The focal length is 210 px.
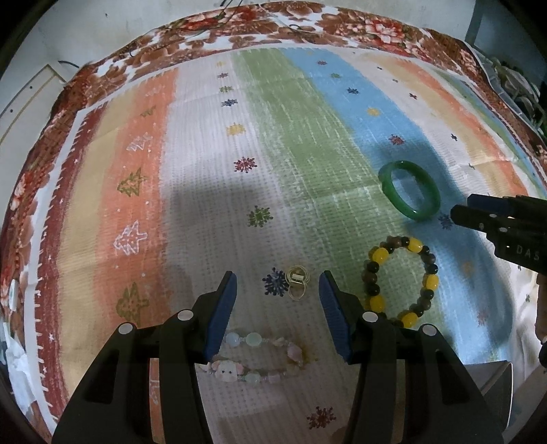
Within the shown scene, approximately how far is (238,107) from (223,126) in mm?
43

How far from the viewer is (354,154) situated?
0.689 feet

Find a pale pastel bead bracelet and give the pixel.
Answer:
[254, 357]

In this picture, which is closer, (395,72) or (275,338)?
(275,338)

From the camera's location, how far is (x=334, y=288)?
9.7 cm

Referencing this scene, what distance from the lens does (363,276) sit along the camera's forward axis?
0.154 meters

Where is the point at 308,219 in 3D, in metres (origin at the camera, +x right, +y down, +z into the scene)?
(0.027, -0.005, 0.177)

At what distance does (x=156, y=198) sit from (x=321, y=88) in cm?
27.6

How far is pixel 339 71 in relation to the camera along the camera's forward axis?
0.301m

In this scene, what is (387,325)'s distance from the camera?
6.7cm

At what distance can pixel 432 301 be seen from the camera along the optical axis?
14.2 cm

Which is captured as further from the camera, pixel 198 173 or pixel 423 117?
pixel 423 117

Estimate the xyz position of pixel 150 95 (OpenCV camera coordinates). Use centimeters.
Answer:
(-23.4, -24.1, 28.1)

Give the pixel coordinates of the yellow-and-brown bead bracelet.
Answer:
(400, 278)

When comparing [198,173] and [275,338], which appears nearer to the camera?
[275,338]

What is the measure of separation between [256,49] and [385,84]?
11.40 inches

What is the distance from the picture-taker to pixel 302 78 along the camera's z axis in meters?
0.282

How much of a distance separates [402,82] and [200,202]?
456 millimetres

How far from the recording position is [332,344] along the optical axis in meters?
0.133
